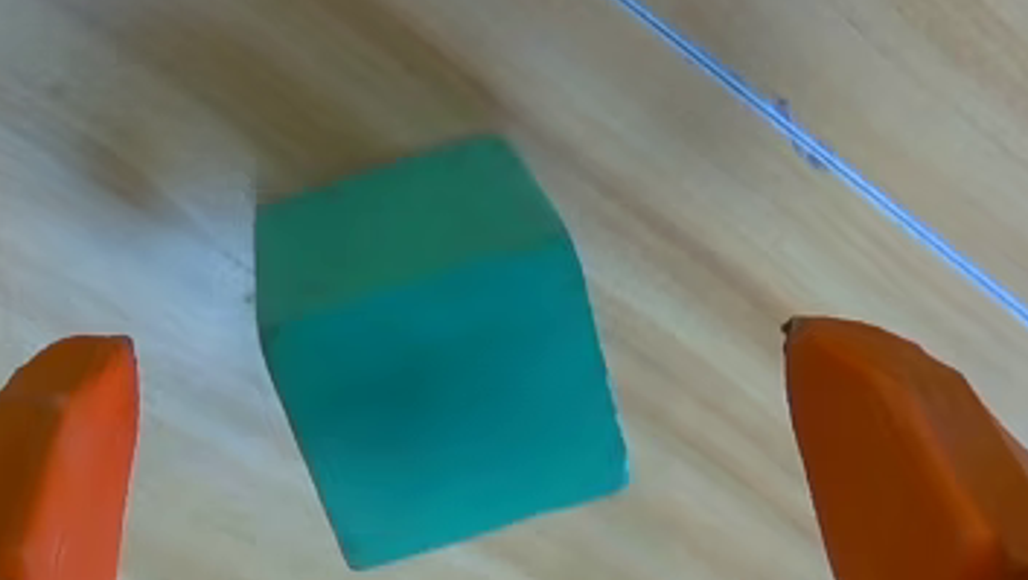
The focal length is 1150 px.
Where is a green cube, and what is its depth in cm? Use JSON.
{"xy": [435, 348], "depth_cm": 14.2}
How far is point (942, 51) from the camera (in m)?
0.175
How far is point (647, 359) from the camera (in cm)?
19.4
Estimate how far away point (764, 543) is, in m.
0.215
